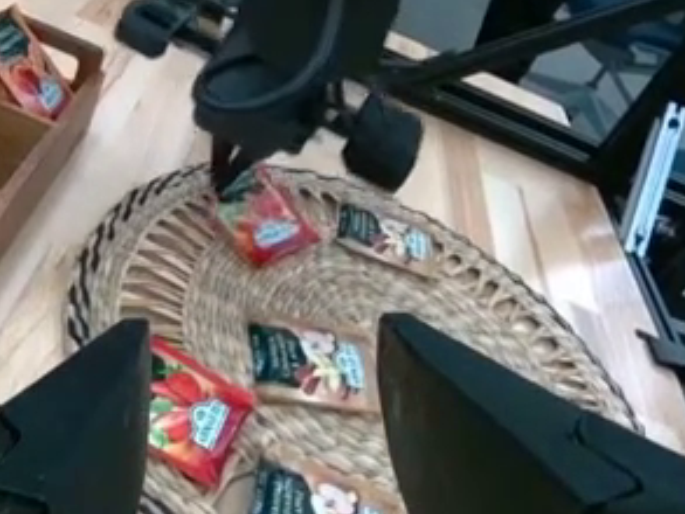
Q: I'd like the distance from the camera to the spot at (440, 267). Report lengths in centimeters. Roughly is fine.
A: 57 cm from the camera.
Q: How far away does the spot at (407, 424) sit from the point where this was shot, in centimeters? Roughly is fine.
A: The spot at (407, 424) sits about 10 cm away.
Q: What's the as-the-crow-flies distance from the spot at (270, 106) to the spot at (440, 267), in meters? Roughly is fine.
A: 0.25 m or so.
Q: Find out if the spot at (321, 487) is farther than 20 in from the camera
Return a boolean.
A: false
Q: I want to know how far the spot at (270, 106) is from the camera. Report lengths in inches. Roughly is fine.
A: Somewhere near 14 in.
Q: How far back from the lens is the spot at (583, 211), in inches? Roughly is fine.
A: 31 in.
